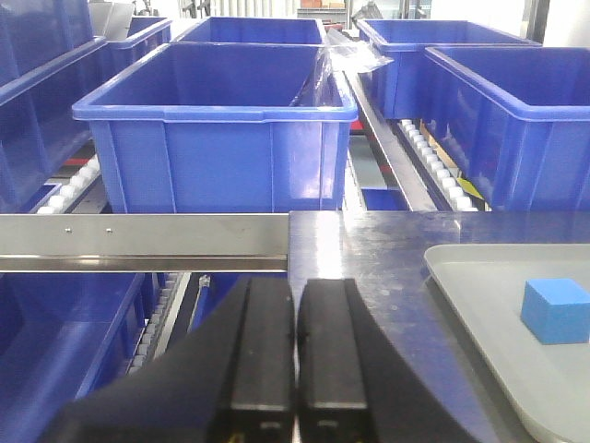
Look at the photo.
### Identify whichever of pixel 553,324 and pixel 209,211 lies farther from the camera.
Pixel 209,211.

### Estimate depth: pixel 342,167.
Roughly 612 mm.

### Going by depth from the camera, is pixel 75,335 the nearer one relative to pixel 147,213? Answer yes or no.
No.

### Estimate how far pixel 553,324 lies from pixel 159,125 in the physical scene.
Roughly 454 mm.

